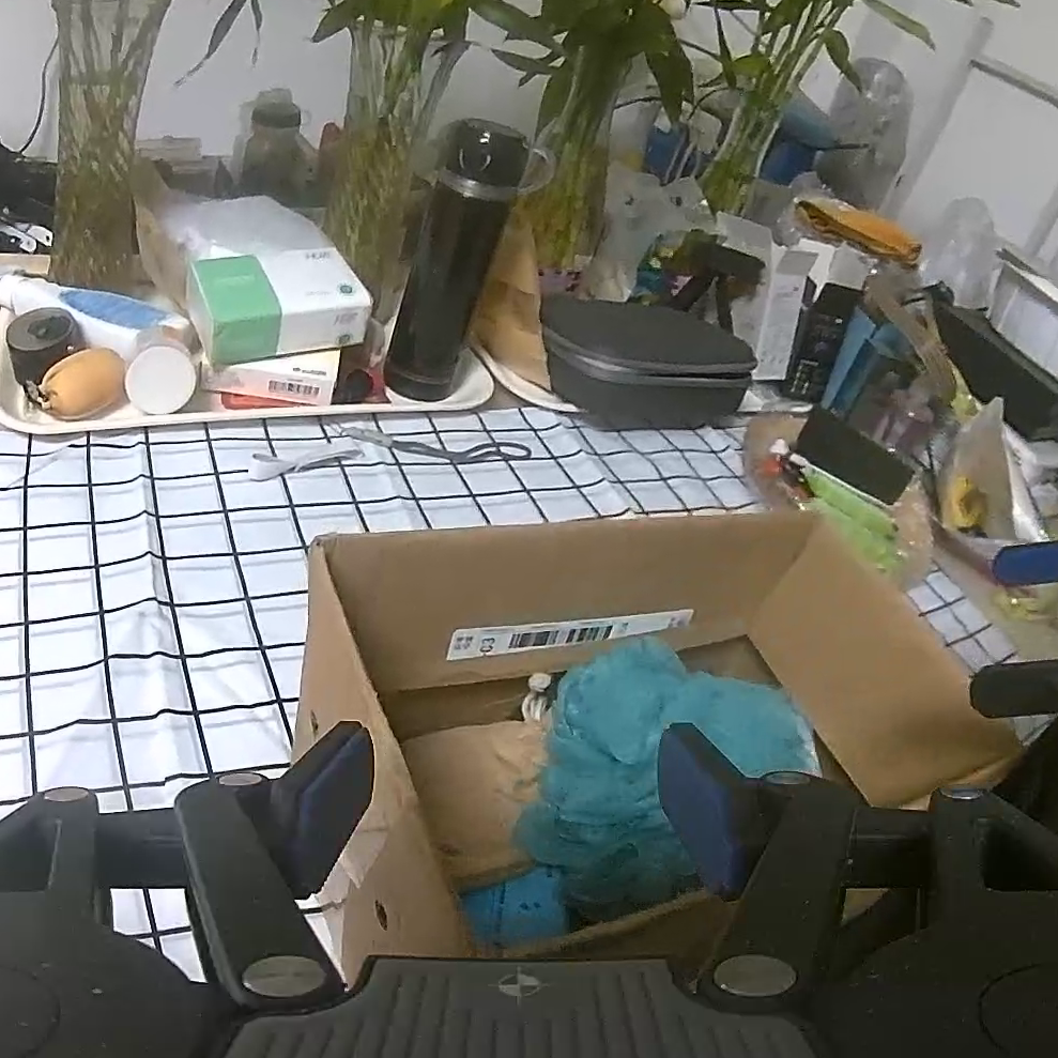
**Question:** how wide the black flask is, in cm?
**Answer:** 5.9

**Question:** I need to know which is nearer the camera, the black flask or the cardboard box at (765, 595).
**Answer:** cardboard box

